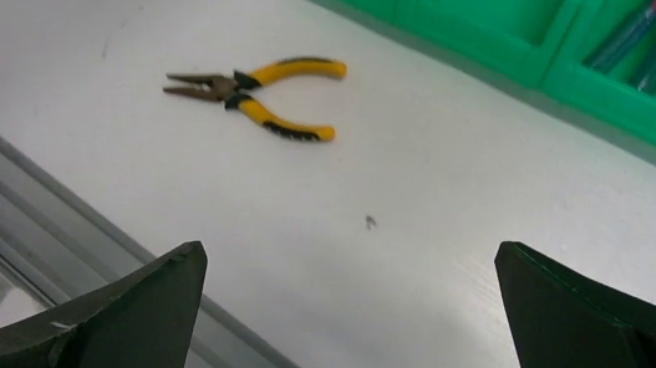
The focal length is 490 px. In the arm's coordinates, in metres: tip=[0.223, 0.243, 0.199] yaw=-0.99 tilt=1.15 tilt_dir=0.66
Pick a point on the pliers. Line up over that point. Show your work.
Pliers: pixel (215, 88)
Going straight down, the gripper lands at: (406, 294)
Error right in the image ≈ -0.151 m
Error up in the image ≈ 0.169 m
Image right, in the arm's axes = (cos(yaw), sin(yaw)) = (cos(-0.99), sin(-0.99)) = (0.549, -0.836)
Image up, in the arm's axes = (-sin(yaw), cos(yaw)) = (0.836, 0.549)
Move = error right · image right + error up · image up = -0.151 · (0.549, -0.836) + 0.169 · (0.836, 0.549) = (0.058, 0.219) m
Target = tip + move = (0.223, 0.243) + (0.058, 0.219) = (0.281, 0.462) m
Length of the move = √(0.058² + 0.219²) = 0.227 m
Lined up to begin with (within 0.02 m)? 0.227 ≥ 0.02, so no
